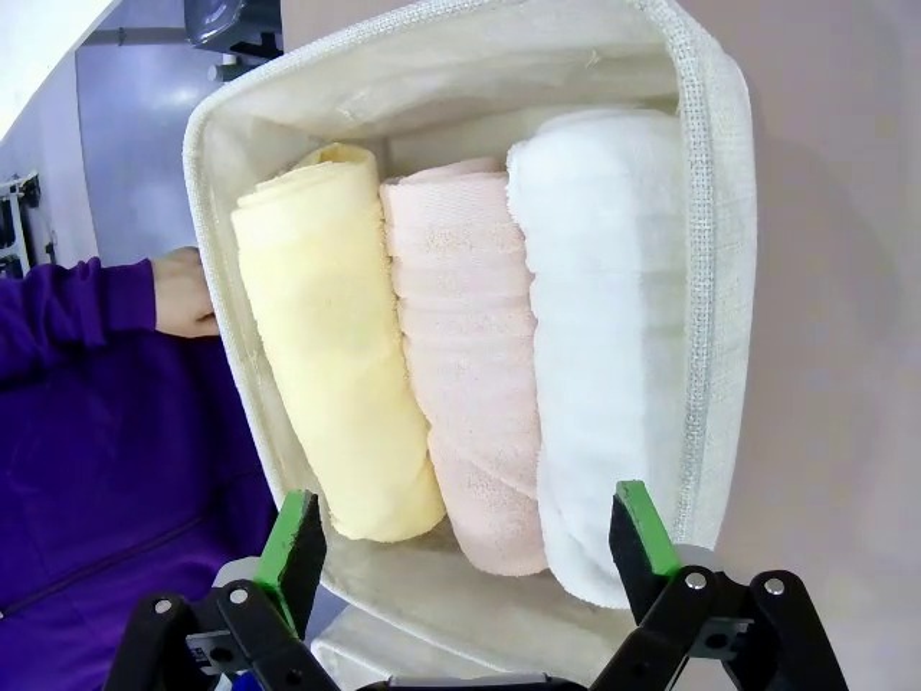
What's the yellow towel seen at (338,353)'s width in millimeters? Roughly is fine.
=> 67 mm
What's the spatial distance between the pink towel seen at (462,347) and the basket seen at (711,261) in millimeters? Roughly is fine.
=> 129 mm
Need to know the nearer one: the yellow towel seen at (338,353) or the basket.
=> the basket
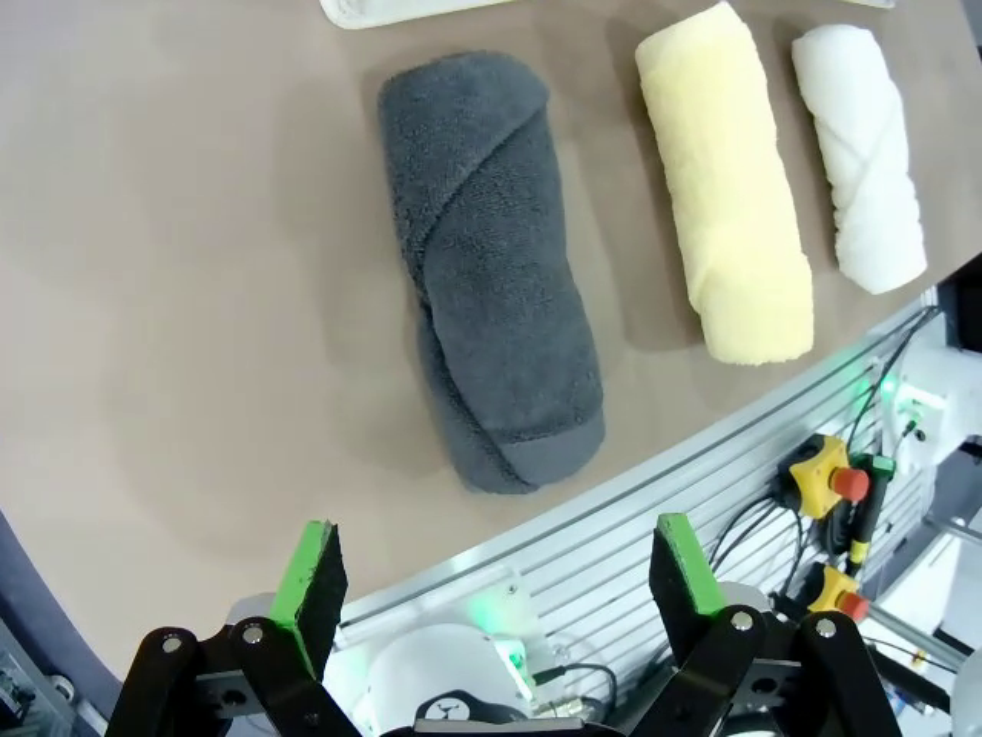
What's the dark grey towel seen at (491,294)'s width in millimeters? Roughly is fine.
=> 74 mm
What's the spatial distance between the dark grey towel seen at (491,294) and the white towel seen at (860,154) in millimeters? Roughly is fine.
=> 320 mm
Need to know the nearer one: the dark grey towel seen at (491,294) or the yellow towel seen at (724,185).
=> the dark grey towel
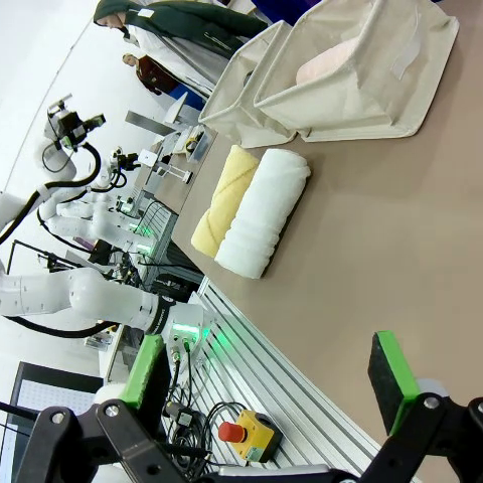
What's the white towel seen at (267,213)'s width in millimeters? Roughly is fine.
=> 79 mm
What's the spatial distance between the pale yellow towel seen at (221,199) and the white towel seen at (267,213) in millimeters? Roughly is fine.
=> 183 mm
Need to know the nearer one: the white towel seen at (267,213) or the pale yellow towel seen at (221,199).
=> the white towel
